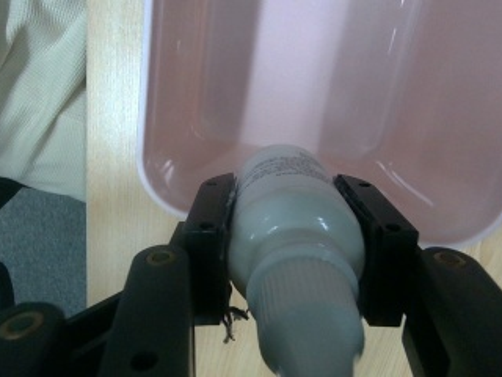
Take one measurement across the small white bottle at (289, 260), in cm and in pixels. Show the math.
Physical size ~ 3.1 cm
Edge pixels: (229, 260), (363, 260)
Apparent size = 363 - 229 = 134 px
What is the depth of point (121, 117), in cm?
25.2
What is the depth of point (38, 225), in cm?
92.5
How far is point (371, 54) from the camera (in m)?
0.235
